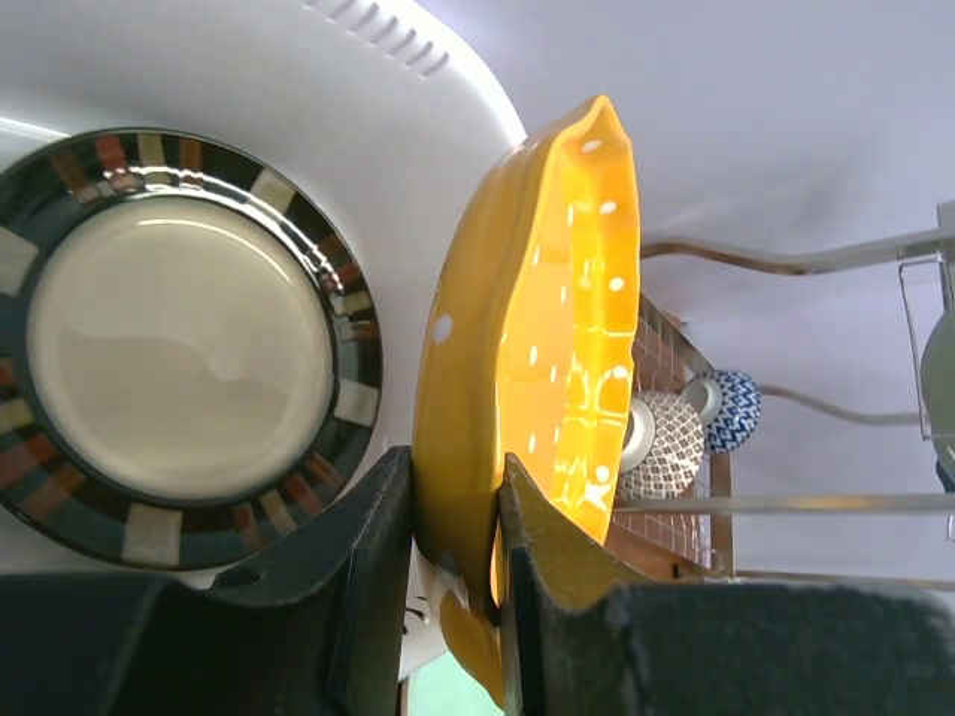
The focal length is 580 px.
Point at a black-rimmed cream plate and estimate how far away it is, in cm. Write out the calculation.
Position in the image: (190, 339)
Opposite edges: (190, 136), (190, 567)
Size in pixels = 567 − 136 = 431 px
Actual size ≈ 21.7 cm
Depth = focal length × actual size / size in pixels = 580 × 21.7 / 431 = 29.2 cm
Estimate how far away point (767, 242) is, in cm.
62.2
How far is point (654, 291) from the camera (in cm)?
81.1
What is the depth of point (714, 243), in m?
0.53
